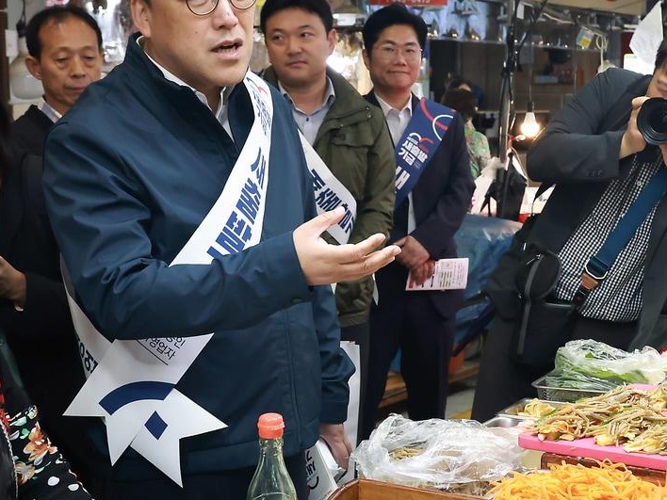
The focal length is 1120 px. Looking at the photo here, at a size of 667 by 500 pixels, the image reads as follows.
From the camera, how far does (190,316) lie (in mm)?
1939

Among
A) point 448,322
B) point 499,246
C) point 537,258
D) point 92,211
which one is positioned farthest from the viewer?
point 499,246

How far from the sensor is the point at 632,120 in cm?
286

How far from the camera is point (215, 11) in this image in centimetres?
213

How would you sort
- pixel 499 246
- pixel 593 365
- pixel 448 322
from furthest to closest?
pixel 499 246
pixel 448 322
pixel 593 365

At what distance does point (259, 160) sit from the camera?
2.21m

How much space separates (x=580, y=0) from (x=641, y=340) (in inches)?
305

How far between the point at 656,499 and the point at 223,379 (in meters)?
0.82

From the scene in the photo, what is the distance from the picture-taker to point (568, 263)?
3.04 metres

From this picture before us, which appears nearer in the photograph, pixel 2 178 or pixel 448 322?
pixel 2 178

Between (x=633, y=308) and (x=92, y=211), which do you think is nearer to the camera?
(x=92, y=211)

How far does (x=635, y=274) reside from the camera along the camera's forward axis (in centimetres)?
299

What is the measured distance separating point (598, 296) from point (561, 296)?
0.34 feet

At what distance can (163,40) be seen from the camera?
216cm

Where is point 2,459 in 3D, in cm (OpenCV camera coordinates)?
(-52, 33, 182)

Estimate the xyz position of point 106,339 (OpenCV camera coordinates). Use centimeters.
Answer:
(-43, 17, 218)

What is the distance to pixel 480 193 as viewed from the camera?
25.6ft

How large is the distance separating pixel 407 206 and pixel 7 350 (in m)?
1.88

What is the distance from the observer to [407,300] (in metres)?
4.21

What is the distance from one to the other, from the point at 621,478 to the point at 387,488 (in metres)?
0.43

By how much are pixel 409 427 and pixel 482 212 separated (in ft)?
18.3

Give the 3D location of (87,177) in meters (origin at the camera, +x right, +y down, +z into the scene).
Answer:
(-0.43, -0.13, 2.04)
